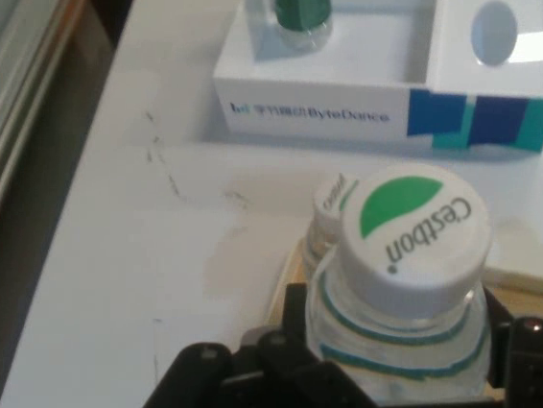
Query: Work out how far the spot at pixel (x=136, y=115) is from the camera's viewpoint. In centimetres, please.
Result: 64.8 cm
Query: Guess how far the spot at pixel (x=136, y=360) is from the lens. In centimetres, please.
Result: 48.3 cm
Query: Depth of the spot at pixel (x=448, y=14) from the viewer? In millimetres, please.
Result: 555 mm
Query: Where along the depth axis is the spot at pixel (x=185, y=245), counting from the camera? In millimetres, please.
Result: 540 mm
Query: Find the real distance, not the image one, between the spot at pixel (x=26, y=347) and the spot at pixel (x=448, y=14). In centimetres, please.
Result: 48.7 cm
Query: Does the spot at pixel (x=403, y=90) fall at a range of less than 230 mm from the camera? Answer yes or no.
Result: No
